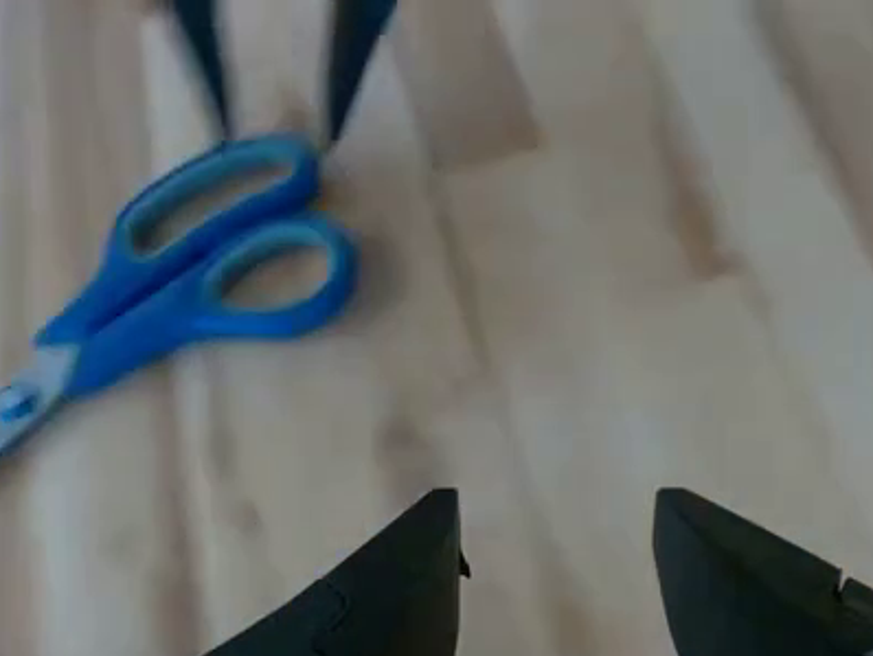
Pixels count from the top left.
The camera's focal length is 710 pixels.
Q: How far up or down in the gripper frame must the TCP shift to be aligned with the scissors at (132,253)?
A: 2.4 centimeters up.
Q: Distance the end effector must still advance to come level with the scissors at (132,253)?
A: 12.4 centimeters.
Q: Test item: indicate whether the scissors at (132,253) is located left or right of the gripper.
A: Left.
